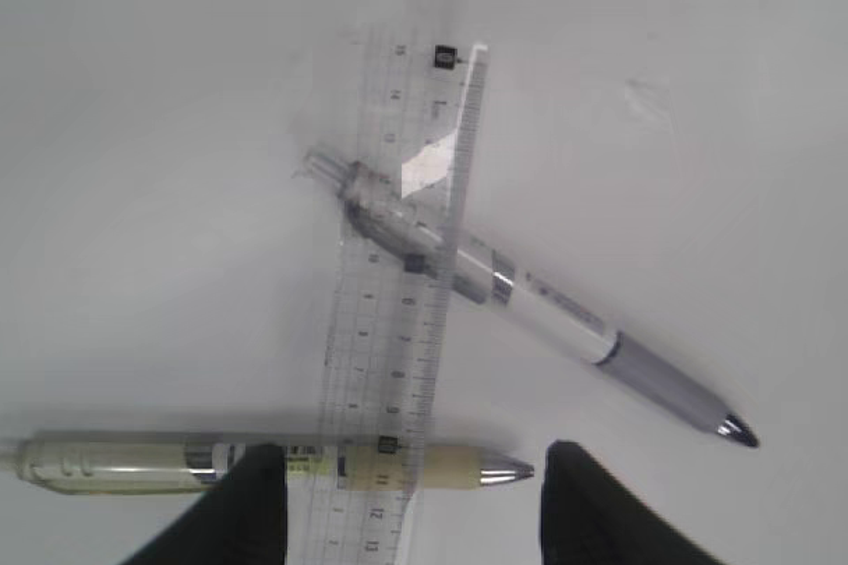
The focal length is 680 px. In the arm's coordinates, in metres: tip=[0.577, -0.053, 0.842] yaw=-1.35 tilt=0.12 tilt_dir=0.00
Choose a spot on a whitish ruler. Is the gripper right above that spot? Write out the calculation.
Whitish ruler: pixel (395, 336)
Spot straight below the gripper: (406, 370)
Error right in the picture ≈ -0.003 m
Error up in the picture ≈ 0.009 m
Picture right, in the arm's axes = (cos(yaw), sin(yaw)) = (cos(-1.35), sin(-1.35)) = (0.219, -0.976)
Picture up, in the arm's axes = (-sin(yaw), cos(yaw)) = (0.976, 0.219)
Move = error right * picture right + error up * picture up = -0.003 * (0.219, -0.976) + 0.009 * (0.976, 0.219) = (0.008, 0.005) m
Goal = tip + move = (0.577, -0.053) + (0.008, 0.005) = (0.585, -0.048) m
Length of the move = sqrt(0.008^2 + 0.005^2) = 0.009 m
Lined up (within 0.02 m)? 0.009 < 0.02, so yes
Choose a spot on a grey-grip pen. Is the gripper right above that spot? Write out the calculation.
Grey-grip pen: pixel (555, 314)
Spot straight below the gripper: (406, 370)
Error right in the picture ≈ 0.039 m
Error up in the picture ≈ 0.016 m
Picture right, in the arm's axes = (cos(yaw), sin(yaw)) = (cos(-1.35), sin(-1.35)) = (0.219, -0.976)
Picture up, in the arm's axes = (-sin(yaw), cos(yaw)) = (0.976, 0.219)
Move = error right * picture right + error up * picture up = 0.039 * (0.219, -0.976) + 0.016 * (0.976, 0.219) = (0.024, -0.035) m
Goal = tip + move = (0.577, -0.053) + (0.024, -0.035) = (0.601, -0.088) m
Length of the move = sqrt(0.024^2 + (-0.035)^2) = 0.042 m
Lined up (within 0.02 m)? 0.042 >= 0.02, so no
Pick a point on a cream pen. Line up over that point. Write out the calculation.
Cream pen: pixel (124, 458)
Spot straight below the gripper: (406, 370)
Error right in the picture ≈ -0.074 m
Error up in the picture ≈ -0.022 m
Picture right, in the arm's axes = (cos(yaw), sin(yaw)) = (cos(-1.35), sin(-1.35)) = (0.219, -0.976)
Picture up, in the arm's axes = (-sin(yaw), cos(yaw)) = (0.976, 0.219)
Move = error right * picture right + error up * picture up = -0.074 * (0.219, -0.976) + (-0.022) * (0.976, 0.219) = (-0.038, 0.067) m
Goal = tip + move = (0.577, -0.053) + (-0.038, 0.067) = (0.539, 0.014) m
Length of the move = sqrt((-0.038)^2 + 0.067^2) = 0.077 m
Already lined up (within 0.02 m)? 0.077 >= 0.02, so no
